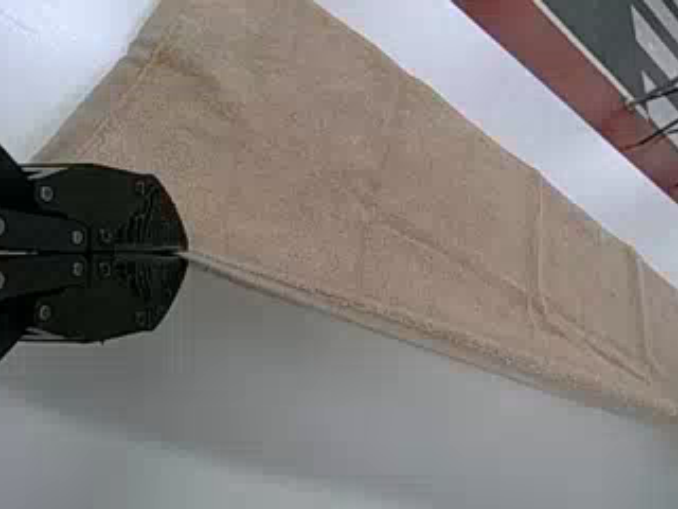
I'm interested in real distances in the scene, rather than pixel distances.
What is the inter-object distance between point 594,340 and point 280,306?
13.71 inches

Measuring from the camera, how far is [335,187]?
0.33m

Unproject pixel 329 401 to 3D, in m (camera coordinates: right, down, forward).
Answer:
(-0.006, 0.090, 0.280)

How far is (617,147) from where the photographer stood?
2.82 meters

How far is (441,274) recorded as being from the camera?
36.4cm

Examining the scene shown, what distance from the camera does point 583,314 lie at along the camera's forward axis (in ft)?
1.53

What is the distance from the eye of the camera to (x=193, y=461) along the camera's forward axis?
22.9cm

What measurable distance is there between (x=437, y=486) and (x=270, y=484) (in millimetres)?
123

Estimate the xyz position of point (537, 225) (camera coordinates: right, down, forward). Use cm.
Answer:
(19.8, -2.9, 45.7)

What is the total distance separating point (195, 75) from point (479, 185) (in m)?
0.26

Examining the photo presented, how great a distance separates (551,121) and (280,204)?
1.415 feet

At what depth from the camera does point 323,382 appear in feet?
0.92

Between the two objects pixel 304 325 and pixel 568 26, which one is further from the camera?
pixel 568 26

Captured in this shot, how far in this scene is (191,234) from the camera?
26.3 cm

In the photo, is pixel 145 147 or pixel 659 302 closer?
pixel 145 147

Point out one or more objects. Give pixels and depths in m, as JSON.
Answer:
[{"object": "towel", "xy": [314, 160], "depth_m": 0.328}]

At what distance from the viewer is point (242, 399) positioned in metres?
0.25

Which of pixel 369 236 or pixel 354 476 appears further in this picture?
pixel 369 236
